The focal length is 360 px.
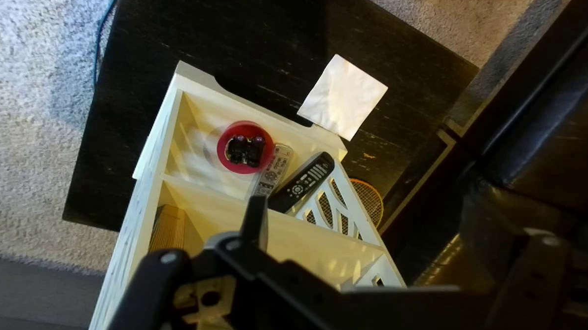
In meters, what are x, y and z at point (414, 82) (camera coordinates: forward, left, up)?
(0.878, -0.292, 0.202)

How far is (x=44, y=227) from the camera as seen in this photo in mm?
1428

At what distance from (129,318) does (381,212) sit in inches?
41.89

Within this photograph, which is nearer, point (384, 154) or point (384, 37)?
point (384, 37)

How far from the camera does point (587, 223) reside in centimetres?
111.0

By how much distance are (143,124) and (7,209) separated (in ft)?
3.030

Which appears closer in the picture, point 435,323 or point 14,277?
point 435,323

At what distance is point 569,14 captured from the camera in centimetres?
112.1

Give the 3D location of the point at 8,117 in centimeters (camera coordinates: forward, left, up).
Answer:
(117.5, 92.2, 15.2)

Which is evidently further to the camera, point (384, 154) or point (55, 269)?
point (55, 269)

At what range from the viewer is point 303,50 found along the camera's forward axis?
0.806 meters

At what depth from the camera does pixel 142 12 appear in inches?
28.41

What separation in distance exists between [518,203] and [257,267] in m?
1.248

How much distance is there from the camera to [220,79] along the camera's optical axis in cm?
81.8

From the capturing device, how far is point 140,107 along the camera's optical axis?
82.1cm

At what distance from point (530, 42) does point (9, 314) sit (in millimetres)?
2109

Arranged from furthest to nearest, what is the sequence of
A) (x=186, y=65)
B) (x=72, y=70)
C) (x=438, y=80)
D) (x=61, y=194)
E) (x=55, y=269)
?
(x=55, y=269) > (x=61, y=194) > (x=72, y=70) > (x=438, y=80) > (x=186, y=65)

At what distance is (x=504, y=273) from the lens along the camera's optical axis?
0.128 metres

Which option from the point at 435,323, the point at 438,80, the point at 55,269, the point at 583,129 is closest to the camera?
the point at 435,323

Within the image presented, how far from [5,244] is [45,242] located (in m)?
0.142

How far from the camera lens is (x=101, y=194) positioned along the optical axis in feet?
3.029

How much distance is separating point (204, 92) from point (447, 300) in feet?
2.330

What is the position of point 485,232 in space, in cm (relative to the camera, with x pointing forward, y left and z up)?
(13.9, -7.4, -2.6)
